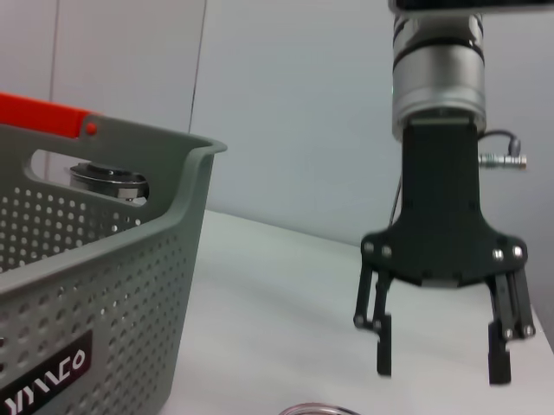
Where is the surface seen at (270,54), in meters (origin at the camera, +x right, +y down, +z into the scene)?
(-0.002, -0.261, 0.880)

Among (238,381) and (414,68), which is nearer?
(414,68)

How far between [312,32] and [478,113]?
549 millimetres

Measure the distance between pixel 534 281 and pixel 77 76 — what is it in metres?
0.766

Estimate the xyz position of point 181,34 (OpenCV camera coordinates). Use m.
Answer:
(-0.150, -0.296, 0.884)

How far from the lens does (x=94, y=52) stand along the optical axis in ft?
2.682

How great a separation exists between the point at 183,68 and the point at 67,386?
29.58 inches

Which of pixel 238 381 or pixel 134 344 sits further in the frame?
pixel 238 381

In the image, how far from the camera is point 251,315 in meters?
0.550

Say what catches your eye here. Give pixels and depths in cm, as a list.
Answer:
- grey-green storage bin (87, 294): 23.2 cm

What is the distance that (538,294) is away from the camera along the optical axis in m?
0.819

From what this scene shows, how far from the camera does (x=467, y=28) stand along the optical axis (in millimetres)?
366

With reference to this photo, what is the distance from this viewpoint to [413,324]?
60.0 cm

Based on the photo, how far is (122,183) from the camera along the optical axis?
0.549m

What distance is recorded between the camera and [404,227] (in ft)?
1.130

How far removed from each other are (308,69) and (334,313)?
442mm

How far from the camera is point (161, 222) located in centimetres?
27.6

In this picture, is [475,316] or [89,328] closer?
[89,328]
